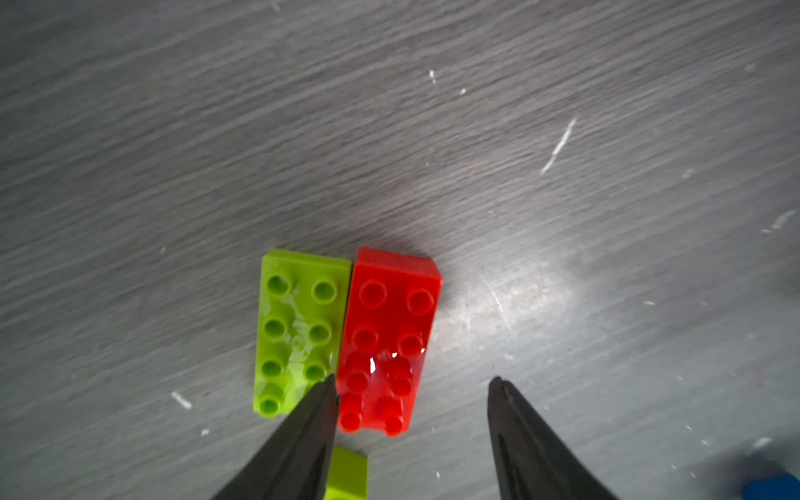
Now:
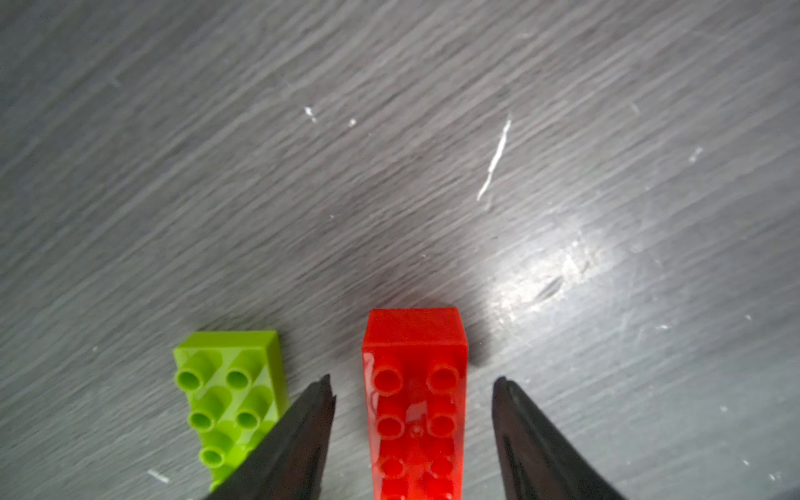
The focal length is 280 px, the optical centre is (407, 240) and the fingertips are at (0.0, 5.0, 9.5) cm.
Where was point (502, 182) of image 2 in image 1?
[561, 164]
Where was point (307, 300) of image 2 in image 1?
[386, 235]
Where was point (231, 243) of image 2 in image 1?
[334, 170]
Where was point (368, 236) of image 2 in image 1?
[451, 187]
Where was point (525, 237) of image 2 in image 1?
[569, 211]
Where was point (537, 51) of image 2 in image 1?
[602, 73]
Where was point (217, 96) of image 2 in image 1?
[362, 42]
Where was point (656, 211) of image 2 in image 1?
[658, 209]
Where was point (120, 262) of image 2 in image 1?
[223, 167]
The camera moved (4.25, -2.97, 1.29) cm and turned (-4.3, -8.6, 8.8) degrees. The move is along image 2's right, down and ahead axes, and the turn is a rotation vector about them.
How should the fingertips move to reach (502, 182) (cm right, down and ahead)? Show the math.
In image 1: (561, 164)
Lens distortion: small
Corrected for the turn = (561, 164) rotated by (4.3, 8.6, -8.8) degrees = (609, 103)
Disparity in x = 609 - 502 = 107 px
Pixels from centre = 609 - 407 = 202 px
Depth = (focal length * move right - pixels from centre * move ahead) / disparity = (280 * 4.25 - 202 * 1.29) / 107 = (1190 - 260.58) / 107 = 929.42 / 107 = 8.7 cm
Right of the camera = (x - centre x) * depth / focal length = (502 - 407) * 8.7 / 280 = 3.0 cm
Down from the camera = (y - centre y) * depth / focal length = (182 - 240) * 8.7 / 280 = -1.8 cm
Offset = (right, down, depth) - fingertips = (3.0, -1.8, 8.7) - (0.0, 5.0, 9.5) = (3.0, -6.8, -0.8) cm
Between the fingers? no
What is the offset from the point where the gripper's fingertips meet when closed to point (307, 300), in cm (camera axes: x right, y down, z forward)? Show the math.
In image 1: (386, 235)
Lens distortion: small
Corrected for the turn = (386, 235) rotated by (4.3, 8.6, -8.8) degrees = (426, 214)
Disparity in x = 426 - 307 = 119 px
Pixels from centre = 426 - 407 = 19 px
Depth = (focal length * move right - pixels from centre * move ahead) / disparity = (280 * 4.25 - 19 * 1.29) / 119 = (1190 - 24.51) / 119 = 1165.49 / 119 = 9.8 cm
Right of the camera = (x - centre x) * depth / focal length = (307 - 407) * 9.8 / 280 = -3.5 cm
Down from the camera = (y - centre y) * depth / focal length = (300 - 240) * 9.8 / 280 = 2.1 cm
Offset = (right, down, depth) - fingertips = (-3.5, 2.1, 9.8) - (0.0, 5.0, 9.5) = (-3.5, -2.9, 0.3) cm
Between the fingers? no
